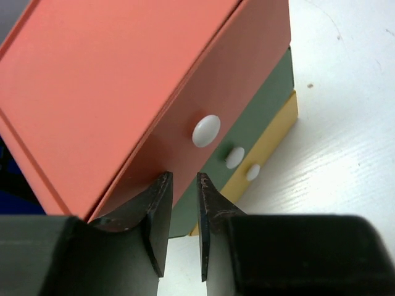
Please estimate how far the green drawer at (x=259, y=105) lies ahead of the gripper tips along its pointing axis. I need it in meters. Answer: around 0.077 metres
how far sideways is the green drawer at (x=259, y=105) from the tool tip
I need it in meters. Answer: right by 0.061 metres
